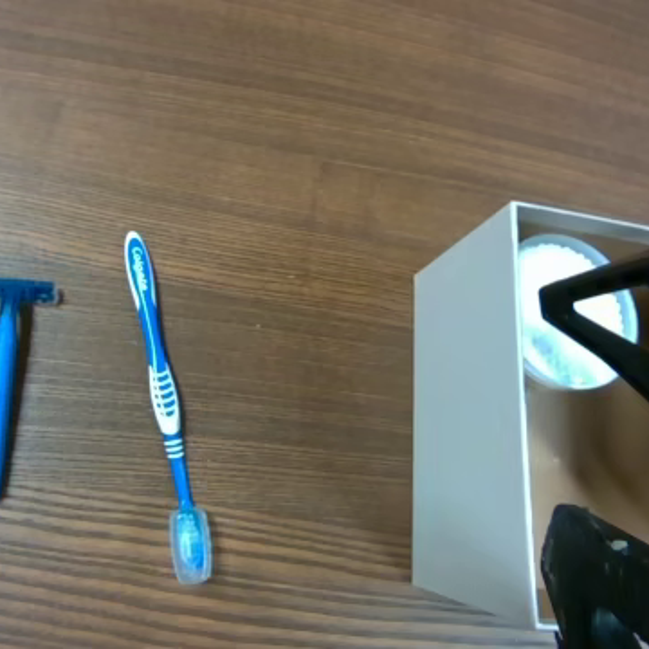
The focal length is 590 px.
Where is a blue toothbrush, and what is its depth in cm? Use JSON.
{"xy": [190, 543], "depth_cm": 28.1}
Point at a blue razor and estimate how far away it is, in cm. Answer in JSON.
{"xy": [18, 291], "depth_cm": 30.4}
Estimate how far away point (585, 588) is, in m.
0.08
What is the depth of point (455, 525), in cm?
28.2
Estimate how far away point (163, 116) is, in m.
0.36
